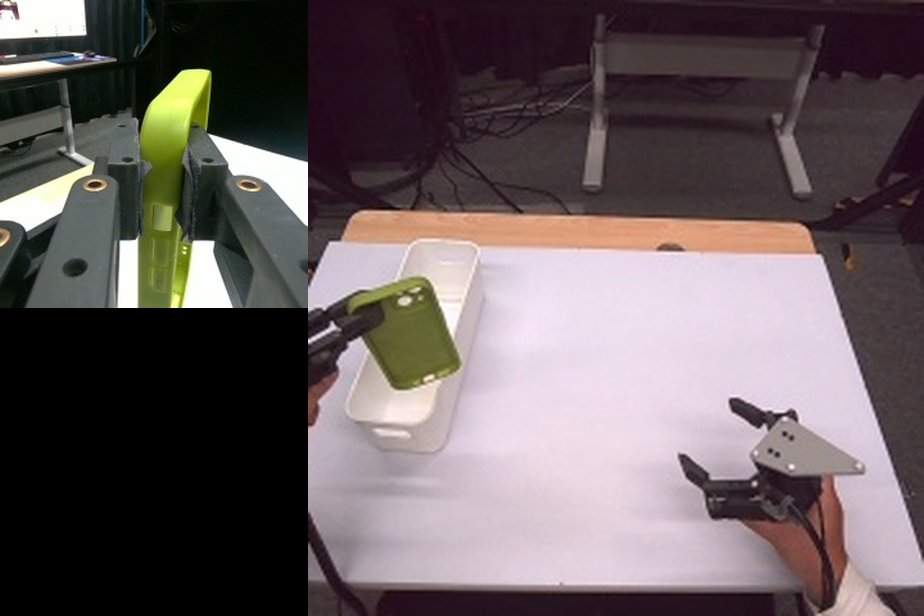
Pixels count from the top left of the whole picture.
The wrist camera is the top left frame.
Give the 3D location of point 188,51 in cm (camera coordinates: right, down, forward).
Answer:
(18.2, -55.2, 151.8)

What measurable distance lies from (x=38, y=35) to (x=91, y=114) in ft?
3.44

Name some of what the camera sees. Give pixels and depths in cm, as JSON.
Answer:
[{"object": "green case", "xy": [171, 146], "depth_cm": 9.3}]

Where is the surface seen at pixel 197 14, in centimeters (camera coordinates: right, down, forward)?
(21.5, -70.4, 141.7)

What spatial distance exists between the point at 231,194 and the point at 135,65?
151.8 cm

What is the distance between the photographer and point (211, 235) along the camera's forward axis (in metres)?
0.09

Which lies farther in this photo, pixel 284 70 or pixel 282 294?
pixel 284 70

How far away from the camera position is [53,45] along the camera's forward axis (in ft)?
6.56

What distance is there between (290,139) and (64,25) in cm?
145.1

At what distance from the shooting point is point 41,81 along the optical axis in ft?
3.83

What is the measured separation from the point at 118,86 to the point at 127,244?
2482 mm

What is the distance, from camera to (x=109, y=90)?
2.66m

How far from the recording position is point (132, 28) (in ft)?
8.66

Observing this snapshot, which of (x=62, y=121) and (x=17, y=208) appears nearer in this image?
(x=17, y=208)

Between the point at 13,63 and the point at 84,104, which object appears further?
the point at 84,104

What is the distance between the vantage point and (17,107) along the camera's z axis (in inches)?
77.72

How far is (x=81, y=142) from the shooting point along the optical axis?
2243 millimetres

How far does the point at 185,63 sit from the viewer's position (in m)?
1.55
